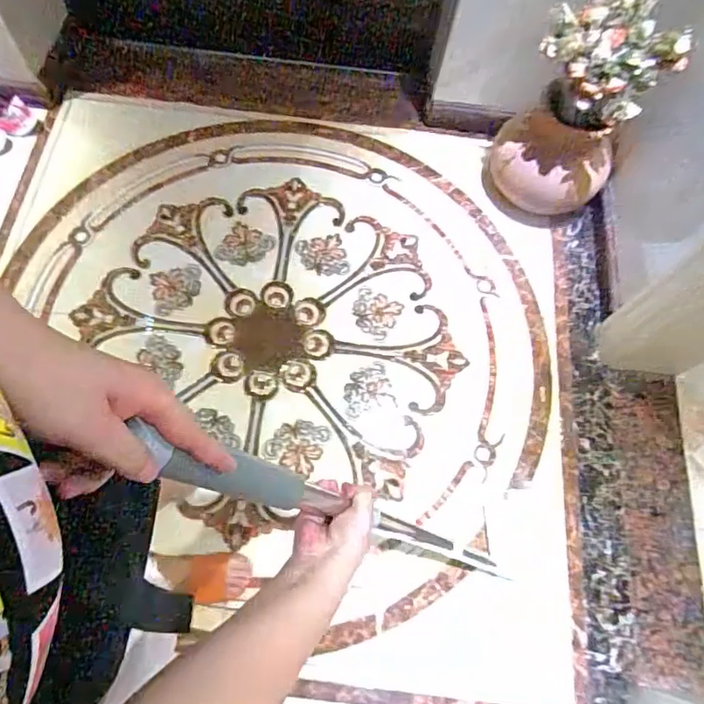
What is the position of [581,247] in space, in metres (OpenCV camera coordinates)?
(0.678, -0.312, 1.652)

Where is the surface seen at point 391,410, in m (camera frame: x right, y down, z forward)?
(0.101, 0.152, 1.428)

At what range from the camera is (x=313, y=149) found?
175.7cm

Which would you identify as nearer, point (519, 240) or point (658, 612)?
point (658, 612)

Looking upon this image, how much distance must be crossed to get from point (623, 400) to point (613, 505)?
0.286m

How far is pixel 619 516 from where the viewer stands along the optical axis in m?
1.362

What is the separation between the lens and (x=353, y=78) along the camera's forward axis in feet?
5.639

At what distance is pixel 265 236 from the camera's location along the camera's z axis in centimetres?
160.7

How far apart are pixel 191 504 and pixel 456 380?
73.6 centimetres

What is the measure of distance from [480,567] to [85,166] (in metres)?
1.625

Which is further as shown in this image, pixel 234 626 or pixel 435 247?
pixel 435 247

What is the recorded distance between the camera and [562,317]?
5.337ft

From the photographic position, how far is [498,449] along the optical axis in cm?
141.3

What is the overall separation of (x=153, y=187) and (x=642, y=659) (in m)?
1.768

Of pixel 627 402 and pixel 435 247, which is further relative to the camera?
pixel 435 247

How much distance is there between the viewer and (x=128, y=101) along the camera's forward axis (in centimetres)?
173.2

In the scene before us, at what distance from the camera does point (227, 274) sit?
1.538 meters

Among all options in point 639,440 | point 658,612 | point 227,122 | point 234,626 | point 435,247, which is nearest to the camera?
point 234,626

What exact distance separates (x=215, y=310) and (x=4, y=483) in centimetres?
133.2

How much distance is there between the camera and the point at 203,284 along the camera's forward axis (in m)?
1.522

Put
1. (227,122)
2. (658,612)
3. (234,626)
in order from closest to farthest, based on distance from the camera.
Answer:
(234,626) < (658,612) < (227,122)

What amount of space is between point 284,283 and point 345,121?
0.713 meters

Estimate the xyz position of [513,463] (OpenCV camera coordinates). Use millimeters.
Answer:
(405, 279, 1394)
